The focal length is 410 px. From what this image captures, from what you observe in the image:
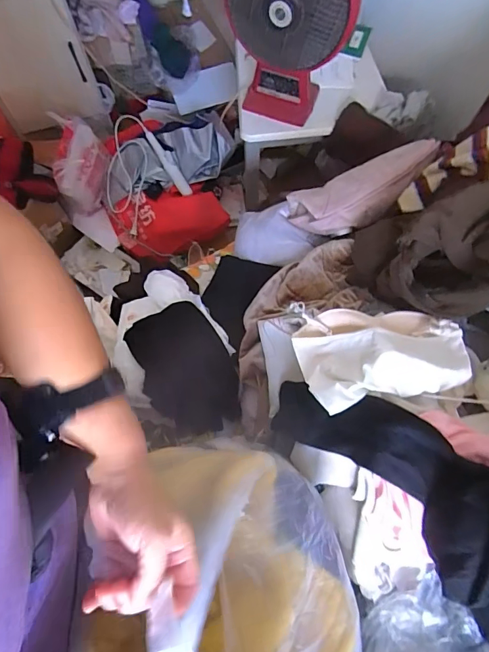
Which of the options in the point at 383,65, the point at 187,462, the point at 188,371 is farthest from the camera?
the point at 383,65

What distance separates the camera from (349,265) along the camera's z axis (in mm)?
795

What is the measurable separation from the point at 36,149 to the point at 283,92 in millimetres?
810

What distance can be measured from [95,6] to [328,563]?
62.97 inches

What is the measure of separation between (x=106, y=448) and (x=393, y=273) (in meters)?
0.54

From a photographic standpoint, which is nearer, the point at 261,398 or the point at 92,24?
the point at 261,398

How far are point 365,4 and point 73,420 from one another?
4.158ft

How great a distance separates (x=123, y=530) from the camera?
0.975 ft

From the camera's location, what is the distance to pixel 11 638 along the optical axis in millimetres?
228

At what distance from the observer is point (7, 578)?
226mm

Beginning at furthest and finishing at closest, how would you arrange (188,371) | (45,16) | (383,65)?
(383,65) → (45,16) → (188,371)

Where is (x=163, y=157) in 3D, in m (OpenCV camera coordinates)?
(-0.255, -0.533, 1.293)

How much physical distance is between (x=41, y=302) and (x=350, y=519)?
512 millimetres

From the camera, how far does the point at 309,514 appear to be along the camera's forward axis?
50.4 cm

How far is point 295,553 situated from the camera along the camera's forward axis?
0.47 meters

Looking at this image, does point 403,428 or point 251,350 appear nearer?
point 403,428

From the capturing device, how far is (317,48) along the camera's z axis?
91.9cm

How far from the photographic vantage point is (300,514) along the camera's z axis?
1.614ft

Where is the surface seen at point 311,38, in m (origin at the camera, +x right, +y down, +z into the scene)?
(0.146, -0.631, 0.897)

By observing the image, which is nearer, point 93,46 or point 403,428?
point 403,428

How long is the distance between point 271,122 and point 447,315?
720mm

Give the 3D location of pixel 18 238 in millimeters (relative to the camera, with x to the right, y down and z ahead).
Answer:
(-161, -62, 292)

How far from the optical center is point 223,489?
44.5cm
